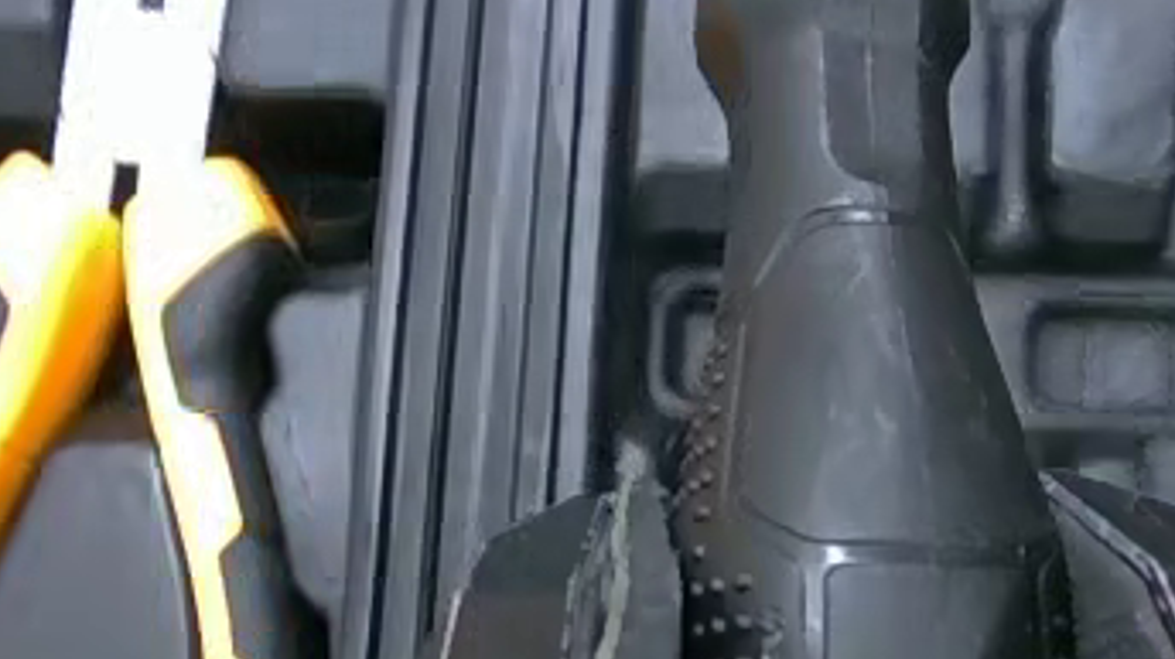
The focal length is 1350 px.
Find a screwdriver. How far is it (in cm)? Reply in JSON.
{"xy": [876, 606], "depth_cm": 7.7}
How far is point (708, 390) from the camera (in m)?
0.092
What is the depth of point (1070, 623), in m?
0.081
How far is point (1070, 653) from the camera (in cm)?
8.0
